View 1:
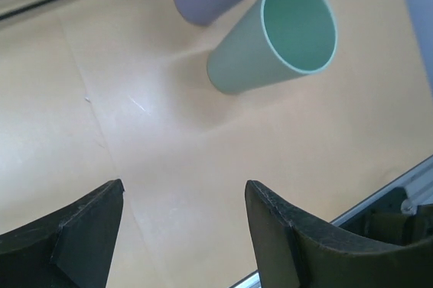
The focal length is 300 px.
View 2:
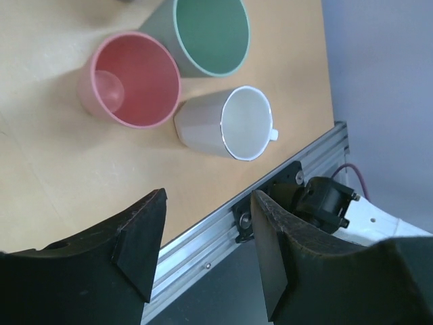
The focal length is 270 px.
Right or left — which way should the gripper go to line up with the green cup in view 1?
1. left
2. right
2

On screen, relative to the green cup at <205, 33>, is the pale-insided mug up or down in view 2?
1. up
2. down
2

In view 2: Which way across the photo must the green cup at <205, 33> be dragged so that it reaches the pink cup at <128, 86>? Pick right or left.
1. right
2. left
2

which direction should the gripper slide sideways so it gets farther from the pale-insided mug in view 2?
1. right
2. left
2

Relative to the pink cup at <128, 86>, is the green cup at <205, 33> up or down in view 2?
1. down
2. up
2

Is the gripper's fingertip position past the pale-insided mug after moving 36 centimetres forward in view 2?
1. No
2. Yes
2

